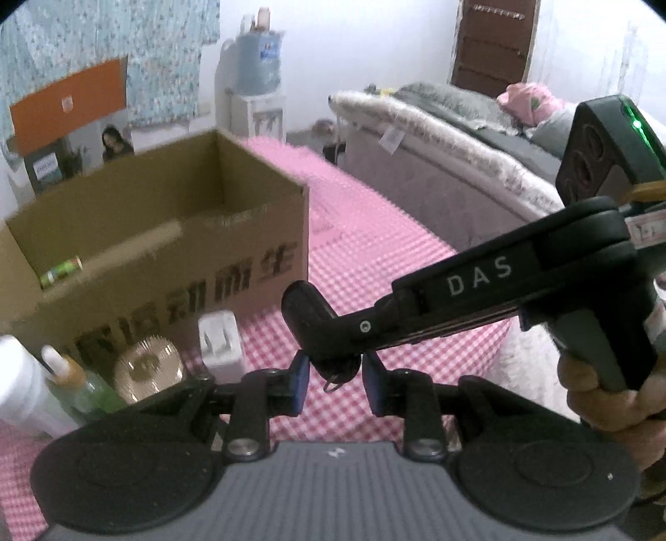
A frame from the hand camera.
How much distance separates the camera from the spot at pixel (339, 53) (metres)?
=> 1.83 m.
How much distance separates the camera from the spot at pixel (311, 36) (metres)?
=> 1.62 m.
How much distance separates the camera from the spot at pixel (143, 91) (metres)?
=> 1.27 m.
